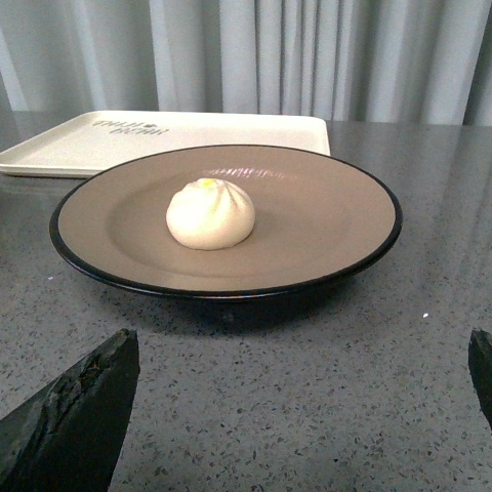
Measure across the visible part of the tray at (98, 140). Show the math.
Real size ≈ 42.6 cm
Edges: (1, 152), (324, 123)
Apparent size = √((324 - 1)² + (152 - 123)²) = 324 px
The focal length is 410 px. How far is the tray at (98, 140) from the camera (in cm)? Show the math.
Depth = focal length × real size / apparent size = 410 × 42.6 / 324 = 53.9 cm
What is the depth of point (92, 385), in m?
0.076
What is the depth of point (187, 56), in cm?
66.0
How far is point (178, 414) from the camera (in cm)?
18.5
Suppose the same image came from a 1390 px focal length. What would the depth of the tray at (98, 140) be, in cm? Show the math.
Depth = focal length × real size / apparent size = 1390 × 42.6 / 324 = 182.8 cm
